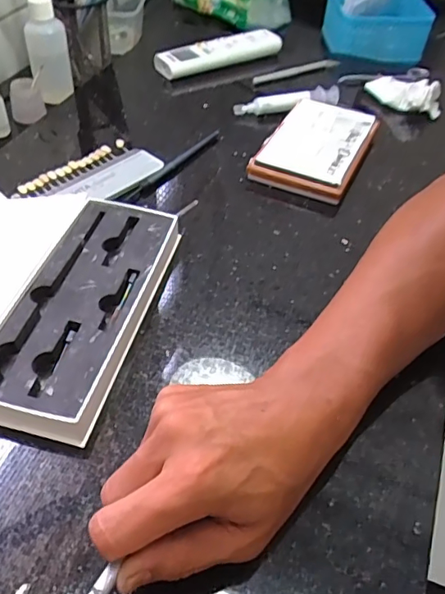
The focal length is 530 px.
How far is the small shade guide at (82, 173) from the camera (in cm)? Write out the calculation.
Opposite edges: (12, 195), (163, 162)
Actual size ≈ 15.3 cm
Size in the image = √((163 - 12)² + (195 - 162)²) = 155 px
Depth = focal length · actual size / size in the image = 530 · 15.3 / 155 = 52.3 cm
